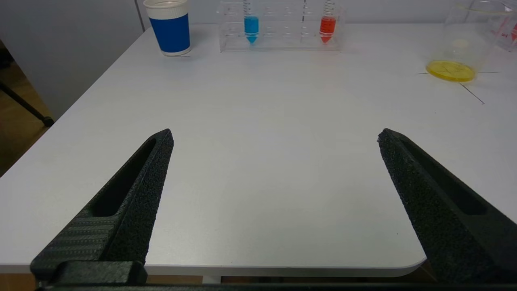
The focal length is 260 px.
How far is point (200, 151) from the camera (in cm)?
30.6
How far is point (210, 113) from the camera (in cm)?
36.2
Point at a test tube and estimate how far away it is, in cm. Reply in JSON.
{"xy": [327, 27], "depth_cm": 52.0}
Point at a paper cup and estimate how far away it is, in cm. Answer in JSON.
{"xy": [175, 28], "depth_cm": 47.8}
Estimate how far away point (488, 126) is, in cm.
33.1
